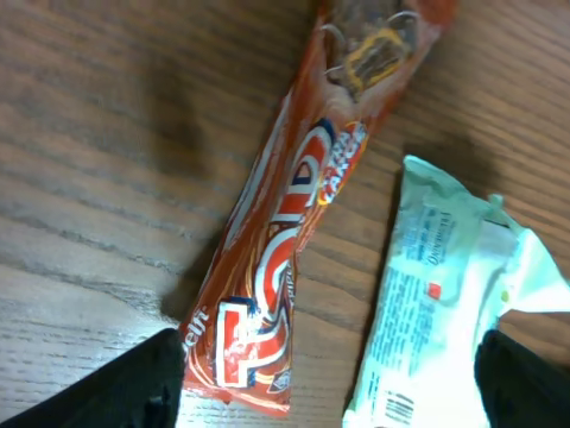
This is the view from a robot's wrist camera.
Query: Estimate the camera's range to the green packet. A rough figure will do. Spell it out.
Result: Thirteen centimetres.
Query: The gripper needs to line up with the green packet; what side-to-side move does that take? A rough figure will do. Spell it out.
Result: Right: five centimetres.
